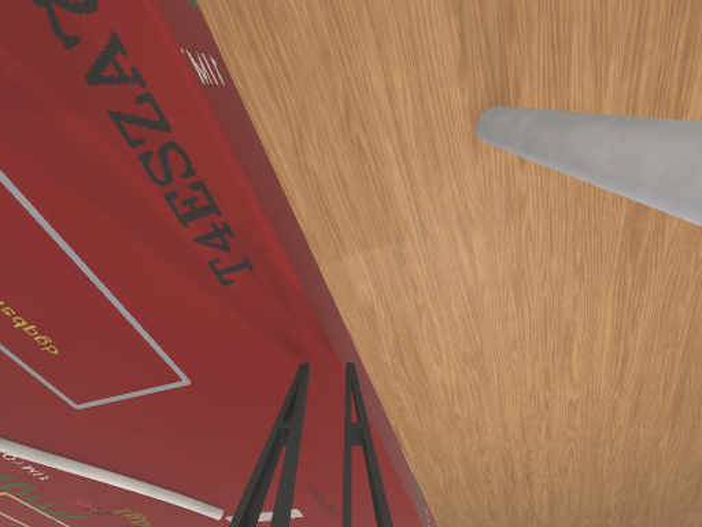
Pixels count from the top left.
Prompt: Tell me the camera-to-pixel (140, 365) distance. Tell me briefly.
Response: Depth: 0.128 m.

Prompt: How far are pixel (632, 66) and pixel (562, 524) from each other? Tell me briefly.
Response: Somewhere around 2.592 m.

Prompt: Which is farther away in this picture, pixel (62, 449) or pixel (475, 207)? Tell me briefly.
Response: Pixel (475, 207), I'd say.

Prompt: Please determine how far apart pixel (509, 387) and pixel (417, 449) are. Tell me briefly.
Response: roughly 0.612 m

